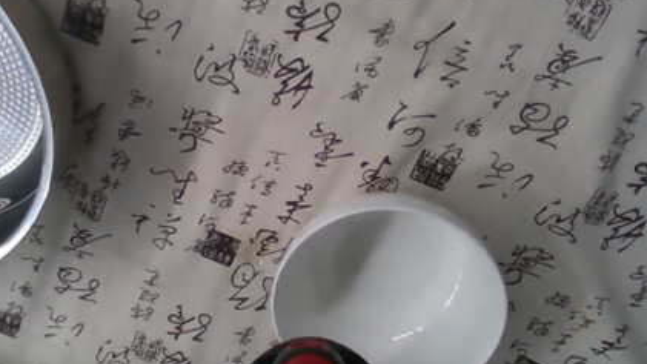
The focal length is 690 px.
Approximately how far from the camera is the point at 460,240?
561 mm

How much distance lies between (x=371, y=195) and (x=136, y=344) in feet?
0.948

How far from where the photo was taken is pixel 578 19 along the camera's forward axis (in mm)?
522

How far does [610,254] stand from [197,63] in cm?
38.0

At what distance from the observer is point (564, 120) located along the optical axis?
1.809 feet

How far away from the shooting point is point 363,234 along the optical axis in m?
0.594

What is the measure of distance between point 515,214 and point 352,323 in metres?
0.171

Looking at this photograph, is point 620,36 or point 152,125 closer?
point 620,36

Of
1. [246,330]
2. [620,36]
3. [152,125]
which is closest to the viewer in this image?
[620,36]

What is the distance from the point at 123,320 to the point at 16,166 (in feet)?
0.572

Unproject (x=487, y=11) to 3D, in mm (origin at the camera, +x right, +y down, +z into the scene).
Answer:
(123, -127, 524)

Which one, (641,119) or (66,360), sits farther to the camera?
(66,360)

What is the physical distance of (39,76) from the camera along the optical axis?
0.471m

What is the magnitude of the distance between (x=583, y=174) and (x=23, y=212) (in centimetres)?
45.1

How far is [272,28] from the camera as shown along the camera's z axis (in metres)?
0.542

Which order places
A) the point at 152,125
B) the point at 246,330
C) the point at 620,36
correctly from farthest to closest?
1. the point at 246,330
2. the point at 152,125
3. the point at 620,36

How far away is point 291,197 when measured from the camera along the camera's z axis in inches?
23.44

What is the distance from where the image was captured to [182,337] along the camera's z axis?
2.168ft

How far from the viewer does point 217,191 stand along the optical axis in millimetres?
599

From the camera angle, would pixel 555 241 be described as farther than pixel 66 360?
No

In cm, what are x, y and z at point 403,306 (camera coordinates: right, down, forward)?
(7.1, 11.1, 61.3)

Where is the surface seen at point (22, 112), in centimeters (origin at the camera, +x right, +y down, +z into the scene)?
(-24.8, -5.7, 57.5)

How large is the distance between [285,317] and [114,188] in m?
0.189
